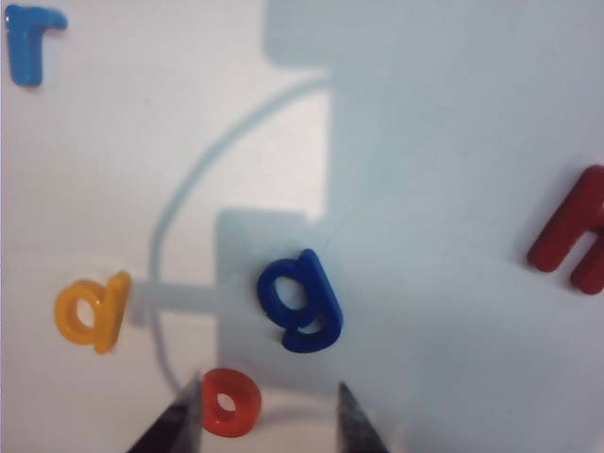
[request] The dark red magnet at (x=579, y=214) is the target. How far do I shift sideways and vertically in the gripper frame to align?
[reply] It's 8.3 centimeters right and 2.2 centimeters up.
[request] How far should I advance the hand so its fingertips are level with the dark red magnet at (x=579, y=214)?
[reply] About 4.2 centimeters.
